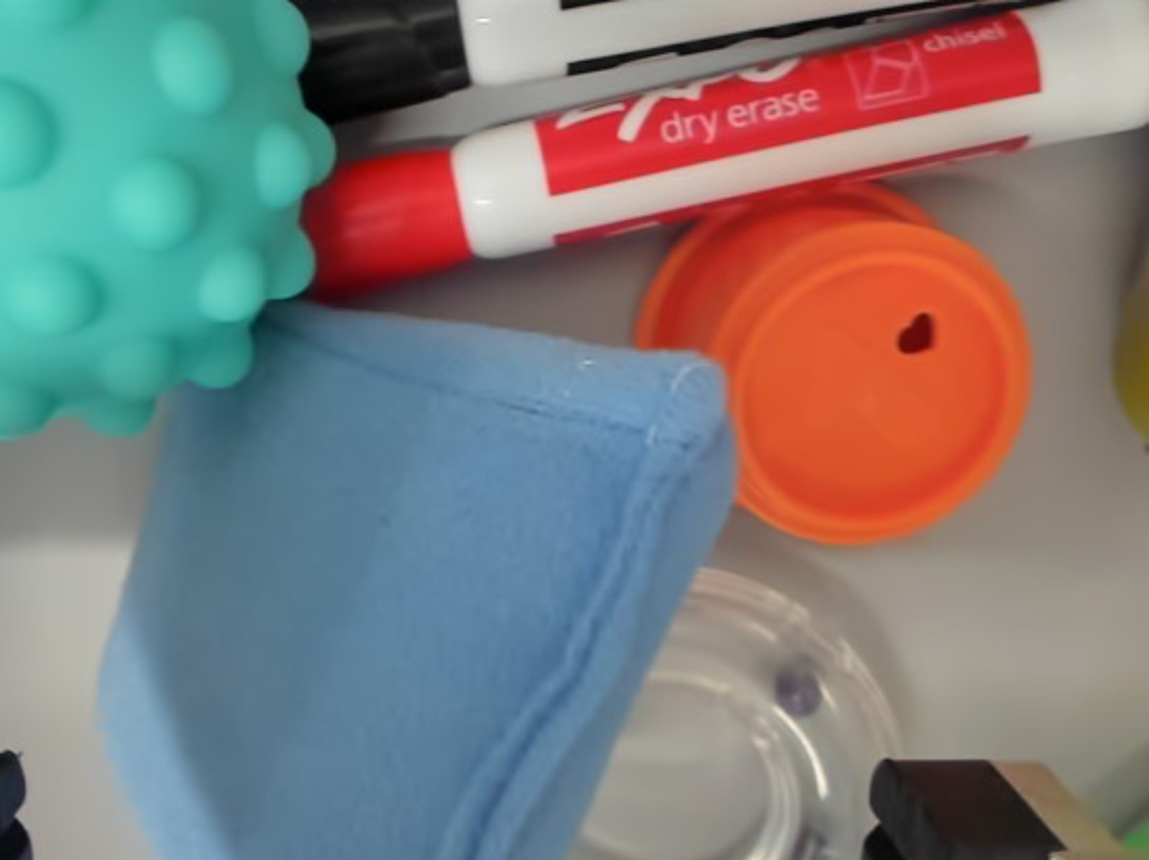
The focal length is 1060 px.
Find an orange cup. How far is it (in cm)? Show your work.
Position in the image: (867, 335)
Endpoints: (754, 208), (950, 512)
Size in pixels = sqrt((950 - 754)^2 + (512 - 208)^2) = 362 px
Real size: about 4.9 cm
Depth = focal length * real size / size in pixels = 1060 * 4.9 / 362 = 14.3 cm
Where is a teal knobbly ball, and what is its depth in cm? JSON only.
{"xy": [57, 187], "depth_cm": 10.0}
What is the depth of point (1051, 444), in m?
0.17
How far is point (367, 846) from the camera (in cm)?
9.7
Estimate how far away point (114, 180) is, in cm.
10.2
